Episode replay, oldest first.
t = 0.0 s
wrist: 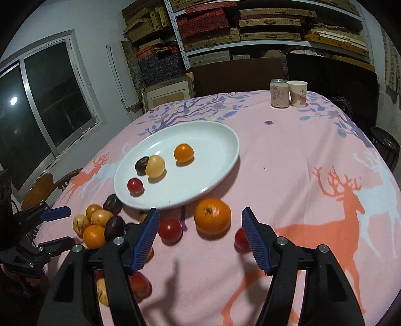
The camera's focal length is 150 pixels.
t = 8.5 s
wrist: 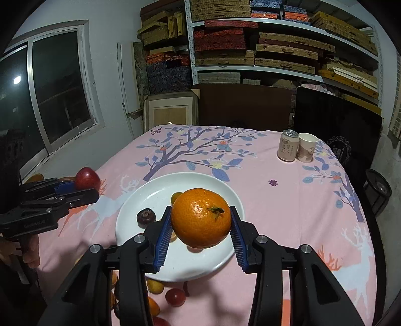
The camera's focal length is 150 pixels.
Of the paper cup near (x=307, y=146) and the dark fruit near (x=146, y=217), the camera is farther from the paper cup.
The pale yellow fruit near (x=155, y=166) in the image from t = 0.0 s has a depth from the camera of 26.8 cm.
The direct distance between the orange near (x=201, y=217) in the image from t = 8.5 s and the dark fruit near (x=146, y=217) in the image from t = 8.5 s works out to 23.4 cm.
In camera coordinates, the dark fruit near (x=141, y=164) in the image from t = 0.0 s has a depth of 30.0 cm.
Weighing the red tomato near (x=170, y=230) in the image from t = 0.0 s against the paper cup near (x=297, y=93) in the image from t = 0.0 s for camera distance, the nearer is the red tomato.
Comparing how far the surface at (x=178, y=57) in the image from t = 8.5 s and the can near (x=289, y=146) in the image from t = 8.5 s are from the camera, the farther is the surface at (x=178, y=57) in the image from t = 8.5 s.
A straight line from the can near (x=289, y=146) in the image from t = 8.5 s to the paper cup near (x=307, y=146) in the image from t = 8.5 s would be 6.6 cm long.
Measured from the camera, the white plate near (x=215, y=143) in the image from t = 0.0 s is 32.4 cm away.
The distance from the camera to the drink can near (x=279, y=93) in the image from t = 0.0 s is 39.8 cm.
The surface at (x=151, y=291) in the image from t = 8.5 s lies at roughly 18.0 cm from the camera.
